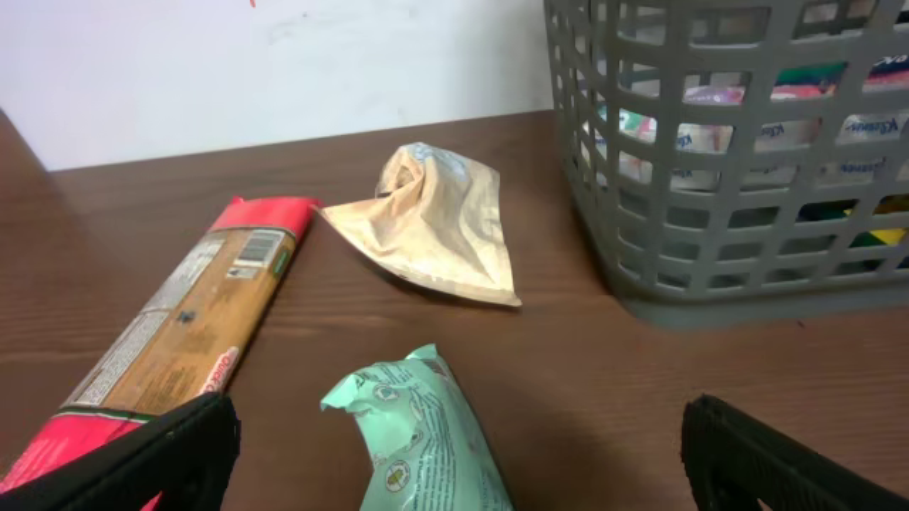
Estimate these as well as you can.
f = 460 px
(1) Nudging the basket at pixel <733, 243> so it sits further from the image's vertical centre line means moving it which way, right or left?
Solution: right
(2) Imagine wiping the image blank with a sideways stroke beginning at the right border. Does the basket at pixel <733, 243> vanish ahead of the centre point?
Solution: yes
